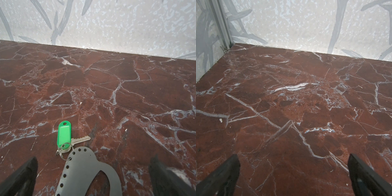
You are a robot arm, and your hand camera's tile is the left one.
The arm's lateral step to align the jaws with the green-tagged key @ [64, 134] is 4 centimeters to the left.
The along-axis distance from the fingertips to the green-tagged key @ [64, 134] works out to 8 centimeters.
